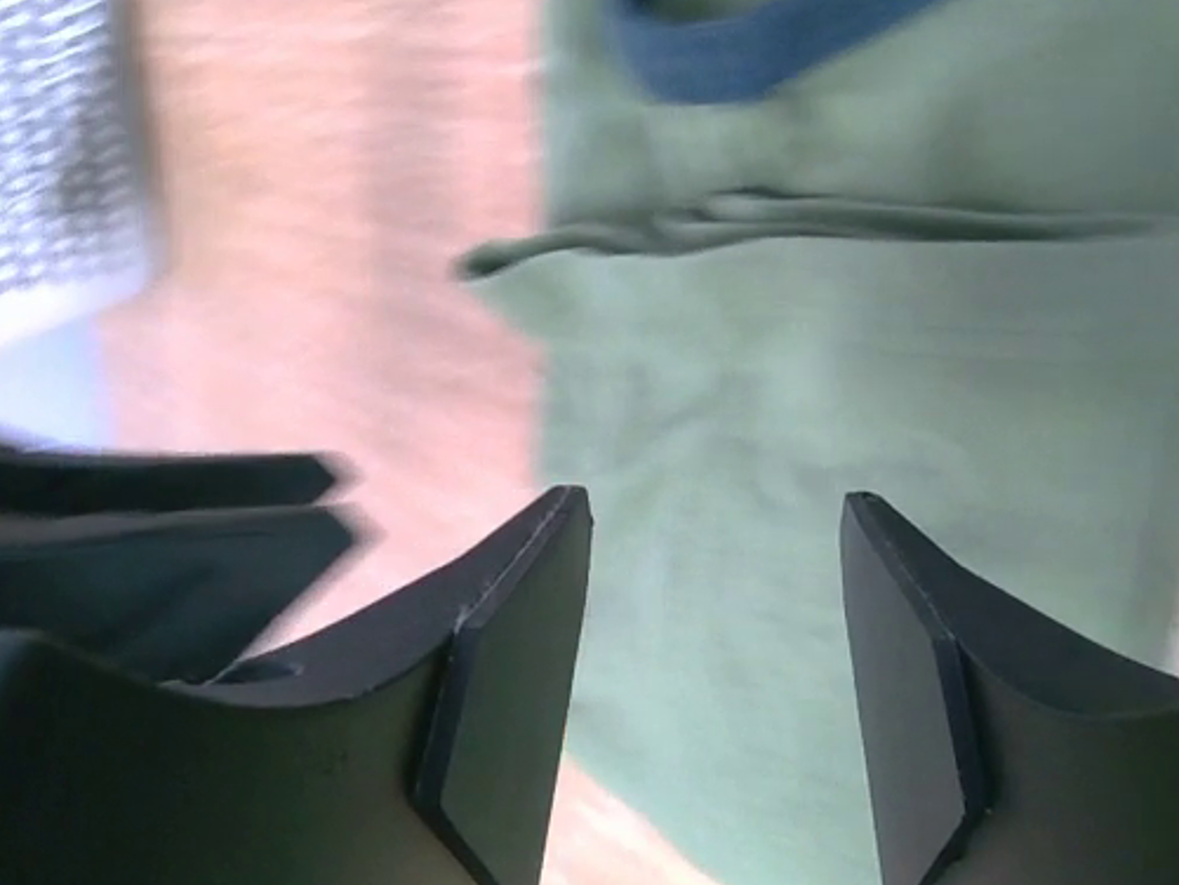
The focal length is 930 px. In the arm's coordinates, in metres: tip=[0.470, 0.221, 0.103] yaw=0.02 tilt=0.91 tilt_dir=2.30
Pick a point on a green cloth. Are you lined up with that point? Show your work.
Green cloth: at (935, 278)
Spot straight below the gripper: (946, 413)
Gap right in the image ~ -0.004 m
Gap up in the image ~ 0.030 m
Image right, in the arm's axes = (cos(yaw), sin(yaw)) = (cos(0.02), sin(0.02)) = (1.000, 0.020)
Image up, in the arm's axes = (-sin(yaw), cos(yaw)) = (-0.020, 1.000)
Move = gap right * image right + gap up * image up = -0.004 * (1.000, 0.020) + 0.030 * (-0.020, 1.000) = (-0.005, 0.030) m
Target = tip + move = (0.470, 0.221) + (-0.005, 0.030) = (0.465, 0.251) m
Length of the move = sqrt((-0.005)**2 + 0.030**2) = 0.030 m
Lined up (within 0.02 m)? 0.030 >= 0.02, so no
